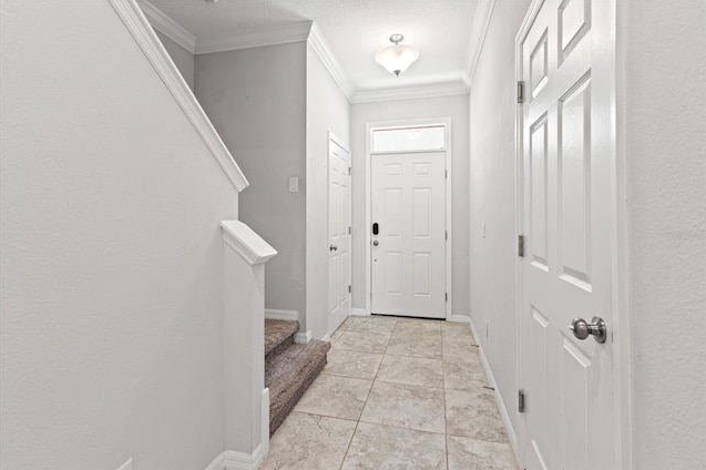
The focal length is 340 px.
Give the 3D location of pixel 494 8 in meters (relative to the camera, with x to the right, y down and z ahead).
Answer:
(0.96, -1.53, 2.29)

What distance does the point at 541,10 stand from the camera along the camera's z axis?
1.33 meters

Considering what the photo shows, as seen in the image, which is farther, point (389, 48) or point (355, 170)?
point (355, 170)

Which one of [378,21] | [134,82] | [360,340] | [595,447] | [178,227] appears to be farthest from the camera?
[360,340]

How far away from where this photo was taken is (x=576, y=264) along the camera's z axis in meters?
1.03

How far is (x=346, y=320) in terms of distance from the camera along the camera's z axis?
159 inches

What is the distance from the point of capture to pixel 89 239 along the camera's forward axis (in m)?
0.96

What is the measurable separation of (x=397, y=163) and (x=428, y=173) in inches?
15.6

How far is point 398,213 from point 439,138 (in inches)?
40.9

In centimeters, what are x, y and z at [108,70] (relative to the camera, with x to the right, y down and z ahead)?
(-74, -49, 102)

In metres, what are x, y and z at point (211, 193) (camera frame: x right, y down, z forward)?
(-0.64, -0.19, 1.52)

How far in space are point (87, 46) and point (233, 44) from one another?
7.74 feet

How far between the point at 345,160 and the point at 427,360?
7.73ft

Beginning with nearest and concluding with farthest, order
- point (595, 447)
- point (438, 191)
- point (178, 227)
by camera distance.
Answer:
point (595, 447)
point (178, 227)
point (438, 191)

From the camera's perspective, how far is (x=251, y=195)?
117 inches

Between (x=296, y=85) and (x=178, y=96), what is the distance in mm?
1738

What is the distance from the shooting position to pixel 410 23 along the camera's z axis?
2.81 m

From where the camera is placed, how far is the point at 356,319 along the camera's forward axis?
4.10m

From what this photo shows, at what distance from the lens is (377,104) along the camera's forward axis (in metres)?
4.20

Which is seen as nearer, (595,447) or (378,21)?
(595,447)

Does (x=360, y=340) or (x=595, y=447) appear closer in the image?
(x=595, y=447)

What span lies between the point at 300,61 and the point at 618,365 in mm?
2925

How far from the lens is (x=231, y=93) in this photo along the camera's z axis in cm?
302
